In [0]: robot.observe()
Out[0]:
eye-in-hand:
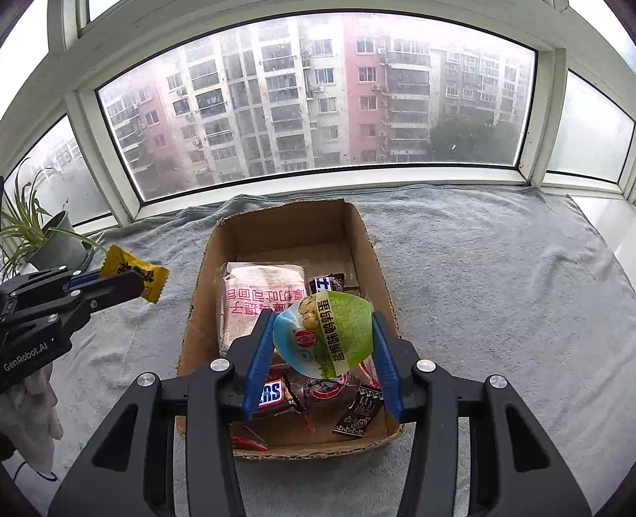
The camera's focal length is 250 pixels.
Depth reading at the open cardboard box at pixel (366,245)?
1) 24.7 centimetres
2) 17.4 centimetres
1)
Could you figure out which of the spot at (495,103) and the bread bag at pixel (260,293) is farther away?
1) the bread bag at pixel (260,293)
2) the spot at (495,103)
2)
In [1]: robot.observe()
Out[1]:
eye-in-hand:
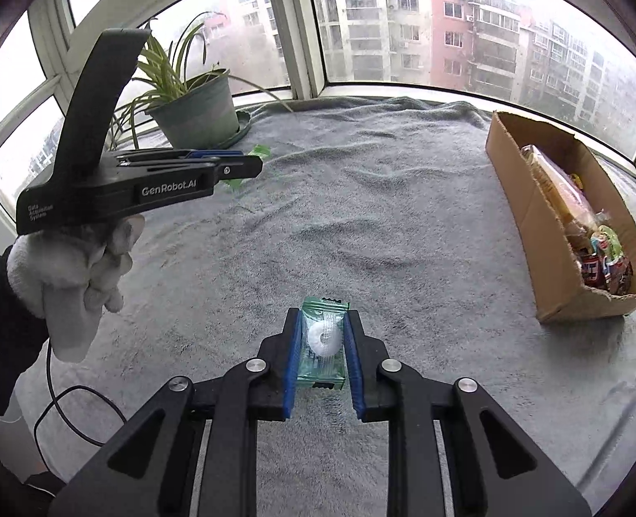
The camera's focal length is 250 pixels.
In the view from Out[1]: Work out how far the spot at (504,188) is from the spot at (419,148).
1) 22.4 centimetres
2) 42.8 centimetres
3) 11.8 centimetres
3)
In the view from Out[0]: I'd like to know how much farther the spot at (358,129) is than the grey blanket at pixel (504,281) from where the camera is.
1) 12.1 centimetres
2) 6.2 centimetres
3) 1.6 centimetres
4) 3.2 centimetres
1)
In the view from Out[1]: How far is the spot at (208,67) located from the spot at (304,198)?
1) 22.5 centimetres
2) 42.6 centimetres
2)
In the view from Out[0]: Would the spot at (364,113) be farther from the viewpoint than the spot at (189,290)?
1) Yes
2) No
1)
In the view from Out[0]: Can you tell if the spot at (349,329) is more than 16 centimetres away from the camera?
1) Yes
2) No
2)
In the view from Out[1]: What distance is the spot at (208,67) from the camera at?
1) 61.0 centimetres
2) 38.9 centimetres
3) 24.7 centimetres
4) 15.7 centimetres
2)
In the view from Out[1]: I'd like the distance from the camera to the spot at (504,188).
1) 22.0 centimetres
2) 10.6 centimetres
1)
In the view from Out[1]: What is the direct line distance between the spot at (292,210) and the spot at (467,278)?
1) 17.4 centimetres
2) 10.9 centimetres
1)
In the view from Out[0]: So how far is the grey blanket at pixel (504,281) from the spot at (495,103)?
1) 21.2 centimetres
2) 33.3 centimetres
2)
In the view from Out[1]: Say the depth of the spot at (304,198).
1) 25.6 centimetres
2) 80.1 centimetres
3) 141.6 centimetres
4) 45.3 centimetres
1)
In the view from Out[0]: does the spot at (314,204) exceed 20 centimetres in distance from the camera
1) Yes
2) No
1)
